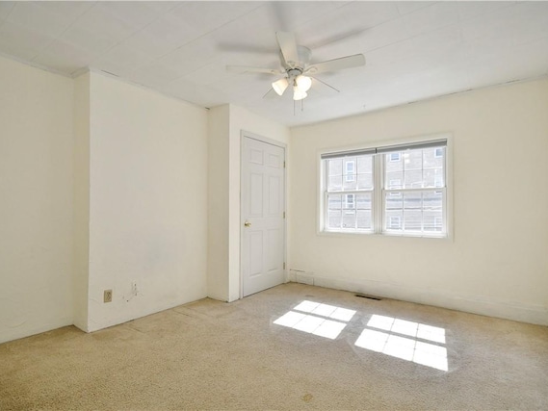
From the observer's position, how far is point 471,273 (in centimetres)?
339

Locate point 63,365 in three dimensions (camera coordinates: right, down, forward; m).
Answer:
(-1.56, 1.18, 2.26)

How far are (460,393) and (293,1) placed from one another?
8.89 feet

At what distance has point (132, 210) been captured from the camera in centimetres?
321

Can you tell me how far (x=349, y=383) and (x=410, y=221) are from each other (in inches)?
95.9

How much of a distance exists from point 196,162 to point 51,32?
1.92m

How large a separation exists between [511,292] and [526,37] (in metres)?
2.41

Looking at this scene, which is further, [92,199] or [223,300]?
[223,300]

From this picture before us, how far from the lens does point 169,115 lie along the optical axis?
11.8 feet

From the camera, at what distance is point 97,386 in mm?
1996

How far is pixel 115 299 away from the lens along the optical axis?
305 centimetres

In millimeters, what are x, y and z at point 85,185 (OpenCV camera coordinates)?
(-1796, -192, 2903)

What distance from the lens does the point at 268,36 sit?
7.59ft

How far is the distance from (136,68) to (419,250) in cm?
370

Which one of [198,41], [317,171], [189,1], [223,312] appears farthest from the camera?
[317,171]

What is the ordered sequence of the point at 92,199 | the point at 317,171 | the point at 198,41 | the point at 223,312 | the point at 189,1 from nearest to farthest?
the point at 189,1
the point at 198,41
the point at 92,199
the point at 223,312
the point at 317,171

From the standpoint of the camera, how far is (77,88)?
9.86ft

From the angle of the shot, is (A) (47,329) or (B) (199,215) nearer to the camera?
(A) (47,329)

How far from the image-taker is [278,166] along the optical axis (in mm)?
4629

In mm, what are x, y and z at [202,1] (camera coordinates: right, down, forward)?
(-455, -1305, 1949)

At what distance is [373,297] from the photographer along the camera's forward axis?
3914 millimetres

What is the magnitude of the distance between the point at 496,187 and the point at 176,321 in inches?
145
